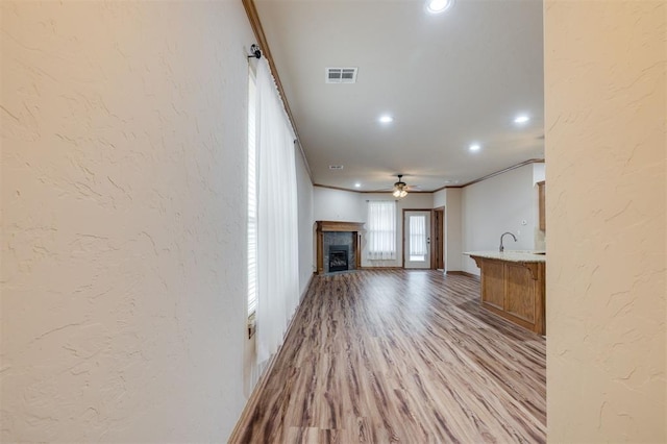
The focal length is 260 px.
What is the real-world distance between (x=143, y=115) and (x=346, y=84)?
2.16 meters

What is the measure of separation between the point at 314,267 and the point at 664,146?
22.7 feet

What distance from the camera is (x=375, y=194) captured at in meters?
8.91

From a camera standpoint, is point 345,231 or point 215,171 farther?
point 345,231

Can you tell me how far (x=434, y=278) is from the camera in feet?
22.7

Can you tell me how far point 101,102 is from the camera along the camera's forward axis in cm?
61

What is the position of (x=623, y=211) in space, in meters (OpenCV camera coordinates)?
(0.61, -0.02, 0.54)

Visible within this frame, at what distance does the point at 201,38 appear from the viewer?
112cm

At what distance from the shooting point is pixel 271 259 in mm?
2014

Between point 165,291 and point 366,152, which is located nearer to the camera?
point 165,291

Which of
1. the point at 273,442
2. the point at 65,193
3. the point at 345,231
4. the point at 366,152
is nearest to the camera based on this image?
the point at 65,193

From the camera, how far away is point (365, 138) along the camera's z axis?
394 cm

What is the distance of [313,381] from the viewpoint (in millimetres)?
2076

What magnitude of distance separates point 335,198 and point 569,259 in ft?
24.4

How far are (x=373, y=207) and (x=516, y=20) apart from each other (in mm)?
7198

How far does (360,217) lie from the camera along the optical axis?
877cm

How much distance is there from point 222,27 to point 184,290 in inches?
51.4

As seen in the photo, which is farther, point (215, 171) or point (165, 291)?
point (215, 171)

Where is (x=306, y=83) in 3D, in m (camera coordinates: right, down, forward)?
(-0.26, -1.35, 2.52)

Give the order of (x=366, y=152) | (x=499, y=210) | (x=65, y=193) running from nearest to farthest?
(x=65, y=193) < (x=366, y=152) < (x=499, y=210)

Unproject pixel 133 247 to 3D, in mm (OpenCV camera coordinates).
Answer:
(-556, 71, 720)

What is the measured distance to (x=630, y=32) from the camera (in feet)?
1.75

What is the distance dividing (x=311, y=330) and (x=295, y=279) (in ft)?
2.22
